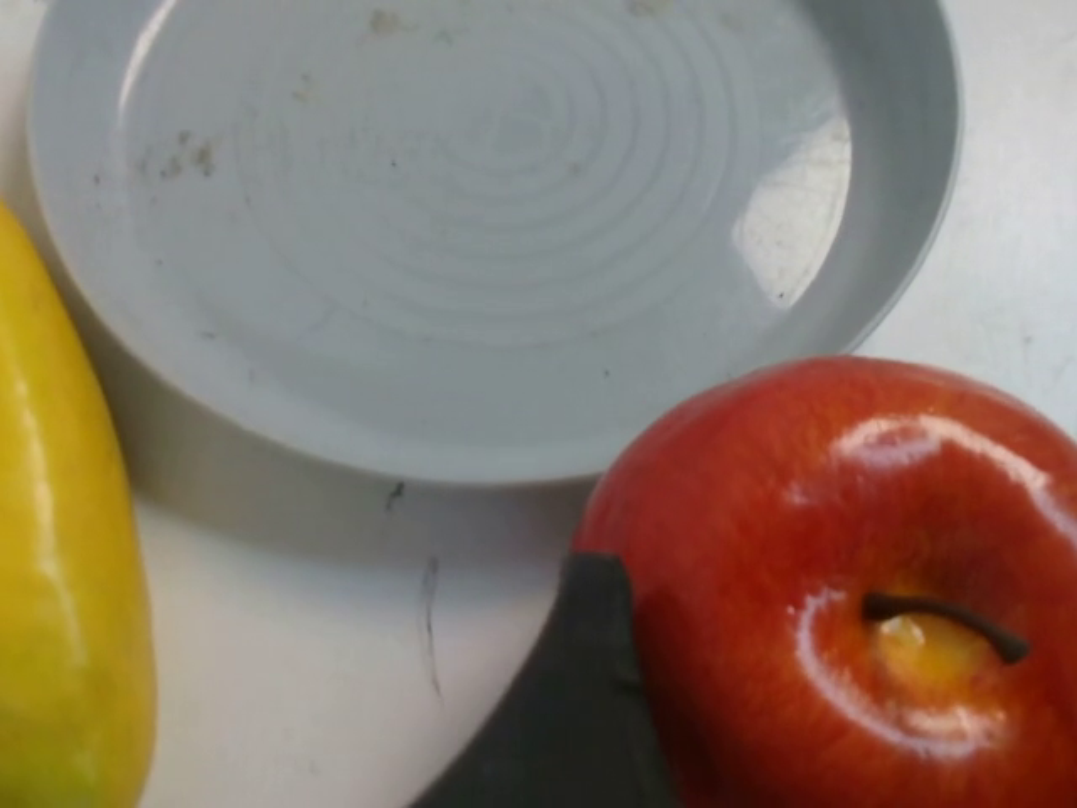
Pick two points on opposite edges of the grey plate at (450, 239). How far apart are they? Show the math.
Actual size ≈ 17.4 cm
Edges: (56, 241), (929, 241)
Apparent size = 929 − 56 = 873 px
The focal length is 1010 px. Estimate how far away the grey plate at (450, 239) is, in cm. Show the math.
Depth = focal length × actual size / apparent size = 1010 × 17.4 / 873 = 20.1 cm
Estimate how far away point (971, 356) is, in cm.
20.5
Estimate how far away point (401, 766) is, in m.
0.179
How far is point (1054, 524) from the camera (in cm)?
10.5
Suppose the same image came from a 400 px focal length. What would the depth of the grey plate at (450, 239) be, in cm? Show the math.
Depth = focal length × actual size / apparent size = 400 × 17.4 / 873 = 8.0 cm
